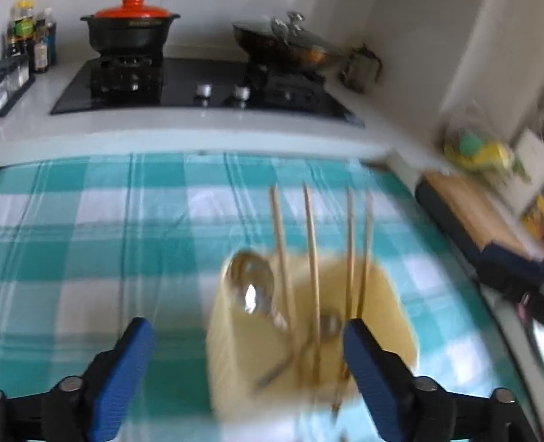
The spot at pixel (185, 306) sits three hundred thirty millimetres from the camera.
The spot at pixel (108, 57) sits five hundred seventy-three millimetres from the camera.
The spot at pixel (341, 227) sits five hundred ten millimetres from the camera.
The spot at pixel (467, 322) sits four hundred twenty-nine millimetres from the camera.
